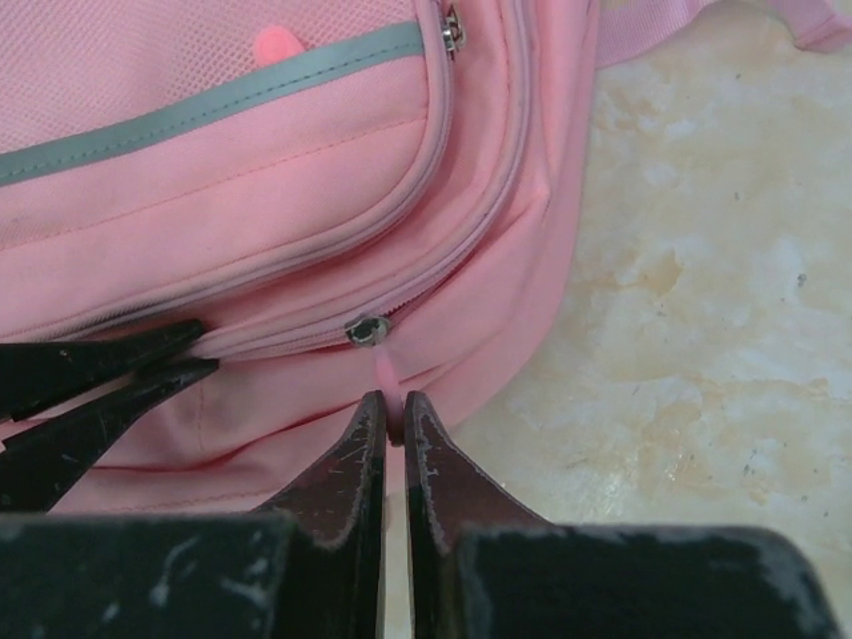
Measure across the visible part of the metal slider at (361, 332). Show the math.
Physical span ≈ 1.3 cm
Endpoints: (345, 332), (388, 332)
Span in pixels = 388 - 345 = 43 px
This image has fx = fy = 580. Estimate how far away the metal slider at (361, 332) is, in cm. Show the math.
Distance from the camera = focal length · physical span / span in pixels = 580 · 1.3 / 43 = 17.5 cm
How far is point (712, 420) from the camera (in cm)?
24.2
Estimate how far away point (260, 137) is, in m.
0.174
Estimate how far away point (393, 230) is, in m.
0.179
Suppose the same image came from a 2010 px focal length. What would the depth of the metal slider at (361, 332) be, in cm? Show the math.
Distance from the camera = focal length · physical span / span in pixels = 2010 · 1.3 / 43 = 60.8 cm
